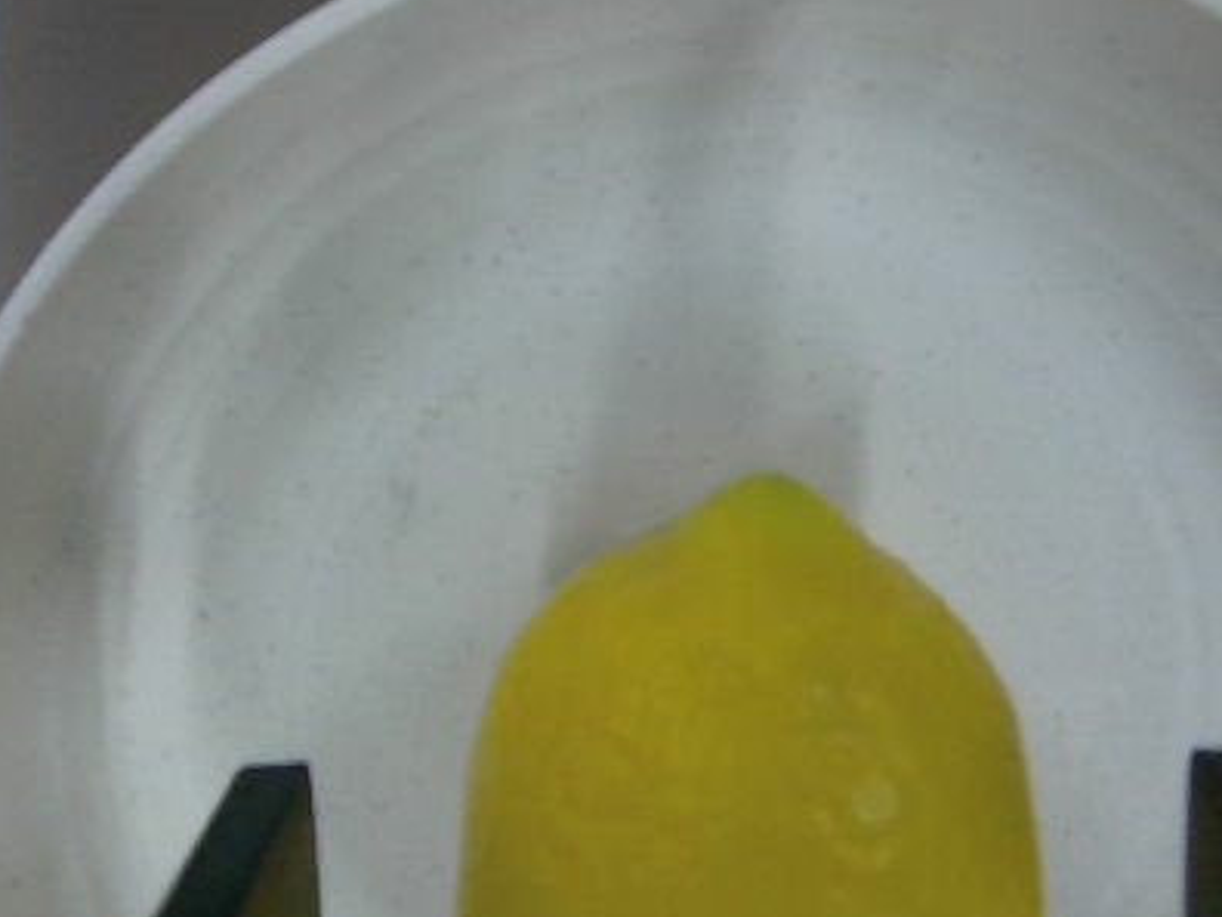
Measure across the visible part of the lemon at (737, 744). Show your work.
Real size ≈ 5.3 cm
Edge pixels: (479, 744), (1016, 744)
Apparent size = 1016 - 479 = 537 px
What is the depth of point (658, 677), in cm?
13.2
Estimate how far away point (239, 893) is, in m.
0.121
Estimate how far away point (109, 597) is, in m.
0.171
